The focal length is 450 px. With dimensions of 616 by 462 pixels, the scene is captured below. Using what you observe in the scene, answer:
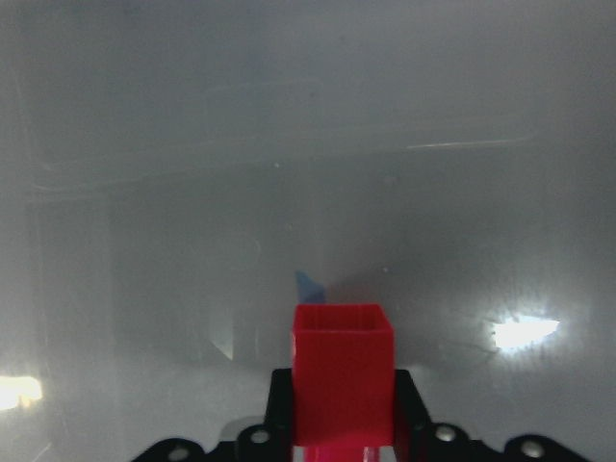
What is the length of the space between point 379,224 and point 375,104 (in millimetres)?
42

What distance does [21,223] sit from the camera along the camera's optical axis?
0.161 m

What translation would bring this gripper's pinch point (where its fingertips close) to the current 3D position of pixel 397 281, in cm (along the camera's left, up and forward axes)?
(-1.9, 4.0, 0.2)

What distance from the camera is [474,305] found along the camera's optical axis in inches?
6.41

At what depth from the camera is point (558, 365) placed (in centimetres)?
16.5

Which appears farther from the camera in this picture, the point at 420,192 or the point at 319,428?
the point at 420,192

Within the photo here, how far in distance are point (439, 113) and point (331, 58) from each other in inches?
1.67

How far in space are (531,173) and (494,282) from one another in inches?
1.62

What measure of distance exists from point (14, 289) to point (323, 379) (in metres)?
0.119

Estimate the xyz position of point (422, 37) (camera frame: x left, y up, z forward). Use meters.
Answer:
(-0.038, 0.067, 0.154)

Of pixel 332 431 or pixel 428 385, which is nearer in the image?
pixel 332 431

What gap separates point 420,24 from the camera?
15.4 cm

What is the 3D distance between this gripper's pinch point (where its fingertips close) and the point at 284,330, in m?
0.031

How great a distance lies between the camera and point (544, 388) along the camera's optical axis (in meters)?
0.166

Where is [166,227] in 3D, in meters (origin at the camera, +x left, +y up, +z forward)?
(0.052, 0.001, 0.161)

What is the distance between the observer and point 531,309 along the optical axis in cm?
16.3

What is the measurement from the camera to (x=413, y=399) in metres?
0.134

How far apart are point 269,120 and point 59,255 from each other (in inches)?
3.59

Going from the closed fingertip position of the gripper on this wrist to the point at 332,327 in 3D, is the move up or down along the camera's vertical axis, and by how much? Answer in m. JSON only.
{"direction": "up", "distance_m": 0.026}

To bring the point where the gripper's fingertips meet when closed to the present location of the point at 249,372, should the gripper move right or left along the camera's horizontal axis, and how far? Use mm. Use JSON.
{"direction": "left", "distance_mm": 35}

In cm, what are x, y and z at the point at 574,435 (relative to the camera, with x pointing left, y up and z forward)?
(-9.9, -7.7, 16.7)

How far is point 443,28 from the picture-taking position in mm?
154

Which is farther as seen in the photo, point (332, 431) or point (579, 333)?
point (579, 333)

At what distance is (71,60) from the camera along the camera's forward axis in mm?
156

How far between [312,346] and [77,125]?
11.3 centimetres
